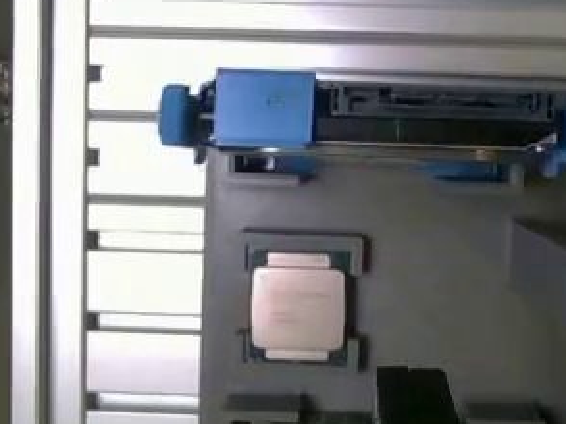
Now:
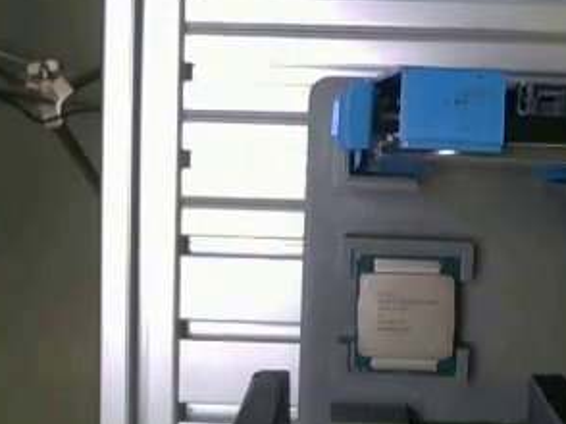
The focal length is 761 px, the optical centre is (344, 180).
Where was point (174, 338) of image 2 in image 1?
[82, 330]
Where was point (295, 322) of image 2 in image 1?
[199, 315]
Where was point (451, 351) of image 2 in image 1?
[342, 342]
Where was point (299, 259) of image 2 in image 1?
[200, 253]
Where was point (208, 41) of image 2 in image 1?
[115, 43]
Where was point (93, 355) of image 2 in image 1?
hidden
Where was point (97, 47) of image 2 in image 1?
hidden
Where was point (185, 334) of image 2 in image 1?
[95, 326]
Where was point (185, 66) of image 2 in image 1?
[92, 68]
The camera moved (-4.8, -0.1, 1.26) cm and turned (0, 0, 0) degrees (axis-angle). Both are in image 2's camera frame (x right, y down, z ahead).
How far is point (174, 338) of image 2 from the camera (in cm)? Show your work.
Same point in image 1: (82, 330)
Lens distortion: small
Corrected for the turn = (82, 330) rotated by (0, 0, 0) degrees = (82, 330)
Parallax in x = 82 − 174 = -92 px
Pixels from centre = 82 − 344 = -262 px
Depth = (focal length × move right − pixels from centre × move ahead) / parallax = (761 × (-4.8) − (-262) × 1.26) / (-92) = (-3652.8 − (-330.12)) / (-92) = -3322.68 / (-92) = 36.1 cm
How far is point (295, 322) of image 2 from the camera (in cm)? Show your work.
Same point in image 1: (199, 315)
Lens distortion: small
Corrected for the turn = (199, 315) rotated by (0, 0, 0) degrees = (199, 315)
Parallax in x = 199 − 295 = -96 px
Pixels from centre = 199 − 344 = -145 px
Depth = (focal length × move right − pixels from centre × move ahead) / parallax = (761 × (-4.8) − (-145) × 1.26) / (-96) = (-3652.8 − (-182.7)) / (-96) = -3470.1 / (-96) = 36.1 cm
